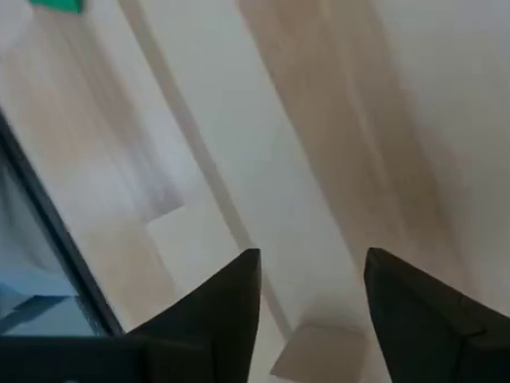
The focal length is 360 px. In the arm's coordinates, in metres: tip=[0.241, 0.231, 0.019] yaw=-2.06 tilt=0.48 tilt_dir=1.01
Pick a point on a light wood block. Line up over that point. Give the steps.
Light wood block: pixel (317, 356)
Spot straight below the gripper: (338, 235)
Error right in the image: about -0.002 m
Error up in the image: about -0.047 m
Image right, in the arm's axes = (cos(yaw), sin(yaw)) = (cos(-2.06), sin(-2.06)) = (-0.470, -0.883)
Image up, in the arm's axes = (-sin(yaw), cos(yaw)) = (0.883, -0.470)
Move = error right * image right + error up * image up = -0.002 * (-0.470, -0.883) + (-0.047) * (0.883, -0.470) = (-0.041, 0.024) m
Goal = tip + move = (0.241, 0.231) + (-0.041, 0.024) = (0.200, 0.255) m
Distance to move = sqrt((-0.041)^2 + 0.024^2) = 0.048 m
Lined up before moving (within 0.02 m)? 0.048 >= 0.02, so no
